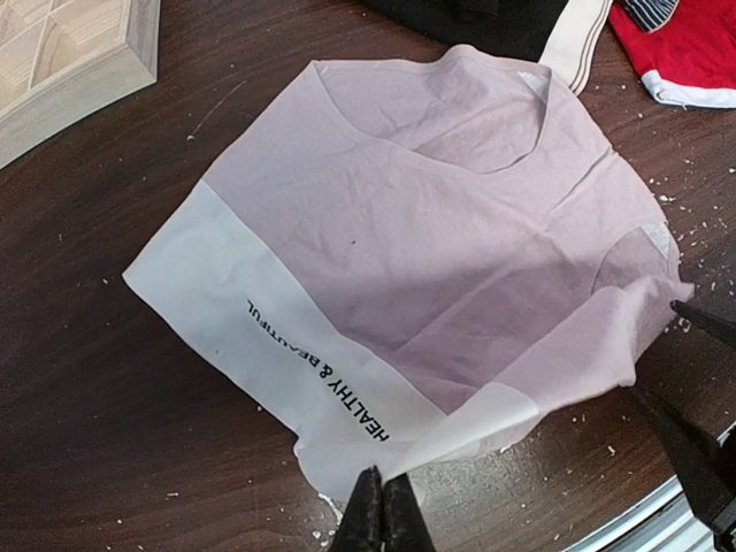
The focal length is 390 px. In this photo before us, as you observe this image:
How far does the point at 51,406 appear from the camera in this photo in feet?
0.633

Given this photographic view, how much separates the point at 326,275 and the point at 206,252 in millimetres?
69

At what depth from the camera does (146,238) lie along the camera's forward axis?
0.207 meters

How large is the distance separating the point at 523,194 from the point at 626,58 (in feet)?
0.570

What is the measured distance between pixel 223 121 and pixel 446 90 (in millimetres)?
142

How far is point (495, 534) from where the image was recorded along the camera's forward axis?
0.191 m

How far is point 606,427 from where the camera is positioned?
0.199 meters

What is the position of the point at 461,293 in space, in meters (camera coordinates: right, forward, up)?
(0.045, 0.205, -0.004)

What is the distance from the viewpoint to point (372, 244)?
20.6 centimetres

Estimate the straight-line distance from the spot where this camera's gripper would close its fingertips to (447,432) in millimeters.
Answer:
23

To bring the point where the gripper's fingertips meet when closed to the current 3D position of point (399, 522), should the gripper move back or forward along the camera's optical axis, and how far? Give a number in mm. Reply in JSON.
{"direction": "back", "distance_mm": 26}

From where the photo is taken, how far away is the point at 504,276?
207 millimetres

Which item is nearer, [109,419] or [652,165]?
[109,419]

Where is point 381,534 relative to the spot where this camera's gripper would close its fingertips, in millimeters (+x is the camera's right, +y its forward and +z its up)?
(0, -22, -1)

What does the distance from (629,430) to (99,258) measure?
0.358 metres

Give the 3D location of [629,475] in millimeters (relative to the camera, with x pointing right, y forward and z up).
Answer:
(164, 195, -123)

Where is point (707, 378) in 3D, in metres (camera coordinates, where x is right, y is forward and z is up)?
(0.236, 0.203, -0.066)

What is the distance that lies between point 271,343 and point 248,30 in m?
0.219

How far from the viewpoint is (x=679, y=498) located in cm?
20.6

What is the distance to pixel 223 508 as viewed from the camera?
19.0cm

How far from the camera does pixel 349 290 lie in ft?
0.668

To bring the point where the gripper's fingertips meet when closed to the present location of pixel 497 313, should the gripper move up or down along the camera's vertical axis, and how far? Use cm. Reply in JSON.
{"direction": "up", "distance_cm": 3.8}

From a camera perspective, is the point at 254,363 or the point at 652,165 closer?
the point at 254,363

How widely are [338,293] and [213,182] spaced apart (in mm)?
98

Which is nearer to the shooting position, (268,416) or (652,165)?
(268,416)
